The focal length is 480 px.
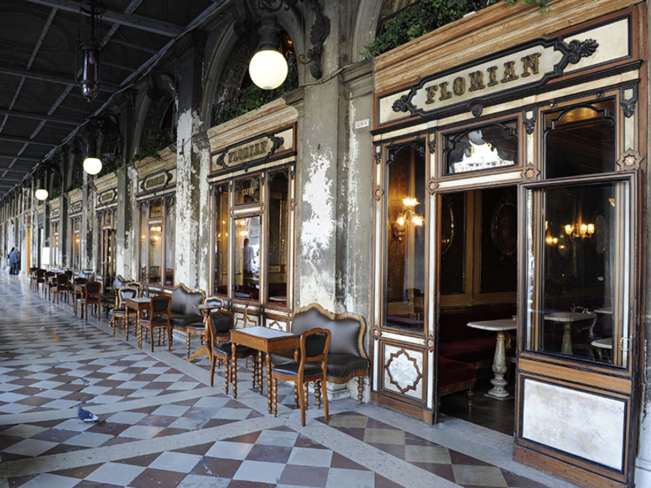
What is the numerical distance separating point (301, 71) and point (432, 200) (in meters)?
2.70

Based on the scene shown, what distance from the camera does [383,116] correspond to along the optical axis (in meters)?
5.15

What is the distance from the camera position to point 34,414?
15.3 feet

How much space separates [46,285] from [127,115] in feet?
26.8

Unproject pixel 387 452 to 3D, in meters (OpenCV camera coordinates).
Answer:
(0.50, 1.70, 3.87)

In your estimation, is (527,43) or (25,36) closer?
(527,43)

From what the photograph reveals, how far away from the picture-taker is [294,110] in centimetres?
642

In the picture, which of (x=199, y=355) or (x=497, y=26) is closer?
(x=497, y=26)

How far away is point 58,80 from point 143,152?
2342 millimetres

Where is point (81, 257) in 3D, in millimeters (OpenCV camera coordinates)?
(-8304, 455, 16157)

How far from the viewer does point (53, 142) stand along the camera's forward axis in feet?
57.8

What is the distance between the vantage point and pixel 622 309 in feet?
10.8

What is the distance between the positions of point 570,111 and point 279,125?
13.4ft

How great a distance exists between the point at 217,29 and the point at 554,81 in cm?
636

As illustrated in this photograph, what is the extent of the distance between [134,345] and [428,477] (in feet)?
20.5

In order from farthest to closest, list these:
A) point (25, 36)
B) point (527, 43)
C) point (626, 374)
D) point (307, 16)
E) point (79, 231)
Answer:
point (79, 231), point (25, 36), point (307, 16), point (527, 43), point (626, 374)

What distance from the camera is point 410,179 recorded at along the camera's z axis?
16.9 ft

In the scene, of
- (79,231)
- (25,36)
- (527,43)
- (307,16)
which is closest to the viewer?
(527,43)

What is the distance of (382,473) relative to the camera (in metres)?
3.49

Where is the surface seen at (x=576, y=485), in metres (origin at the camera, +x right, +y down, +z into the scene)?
(1.76, 1.70, 3.33)

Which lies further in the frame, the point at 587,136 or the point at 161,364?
the point at 161,364

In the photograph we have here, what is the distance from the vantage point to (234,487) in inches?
128

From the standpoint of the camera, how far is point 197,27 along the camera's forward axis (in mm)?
8370
